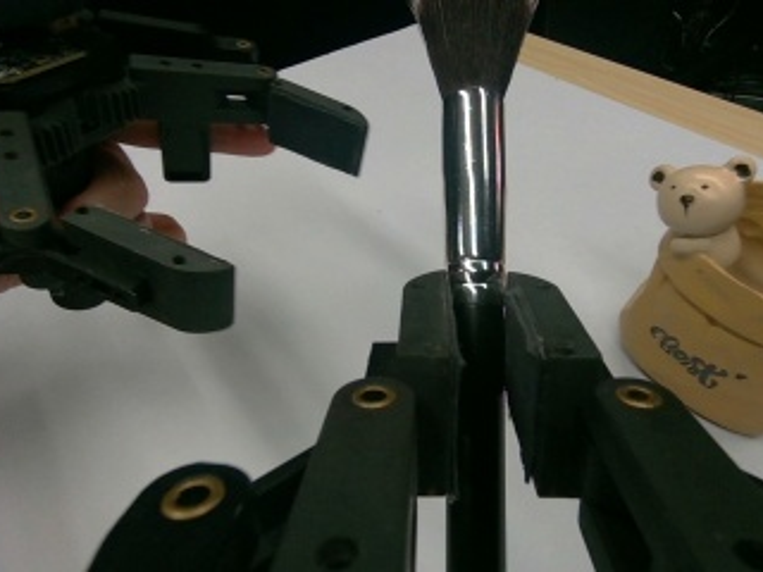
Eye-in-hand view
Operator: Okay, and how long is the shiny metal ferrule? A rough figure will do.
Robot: 36 mm
